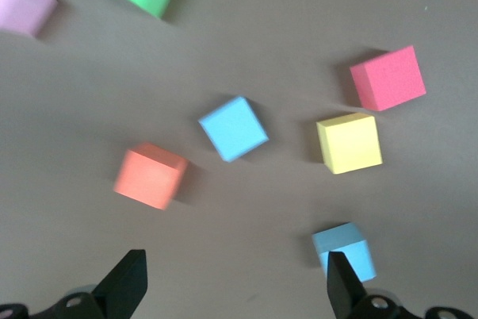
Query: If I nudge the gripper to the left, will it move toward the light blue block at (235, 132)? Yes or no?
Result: Yes
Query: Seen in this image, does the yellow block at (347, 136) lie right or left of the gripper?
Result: Right
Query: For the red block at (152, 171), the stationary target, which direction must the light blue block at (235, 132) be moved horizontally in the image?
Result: Left
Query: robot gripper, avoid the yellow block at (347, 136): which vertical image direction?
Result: Down
